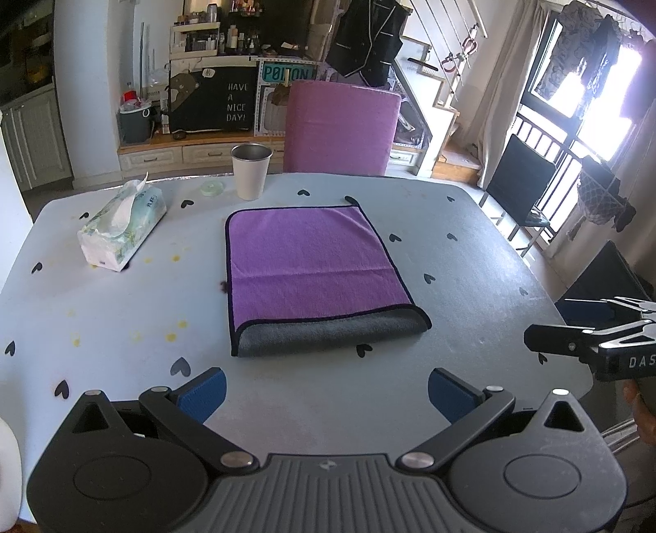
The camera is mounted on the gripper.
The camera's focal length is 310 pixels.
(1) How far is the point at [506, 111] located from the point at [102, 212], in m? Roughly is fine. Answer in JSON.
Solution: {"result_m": 3.20}
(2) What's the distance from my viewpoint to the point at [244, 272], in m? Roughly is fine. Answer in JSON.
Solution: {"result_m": 0.48}
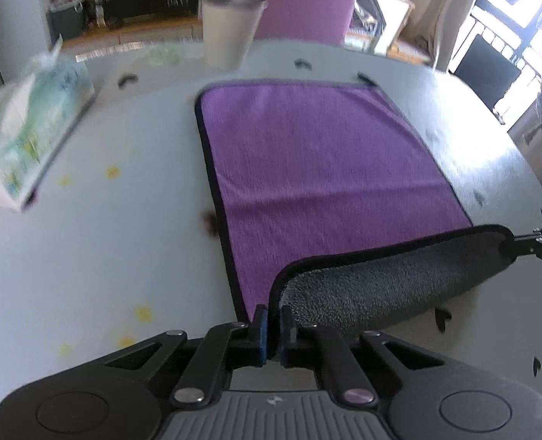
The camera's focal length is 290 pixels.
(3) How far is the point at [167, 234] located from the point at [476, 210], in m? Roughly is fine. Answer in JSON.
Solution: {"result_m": 0.38}
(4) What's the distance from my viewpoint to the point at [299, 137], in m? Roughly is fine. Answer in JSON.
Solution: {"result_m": 0.30}
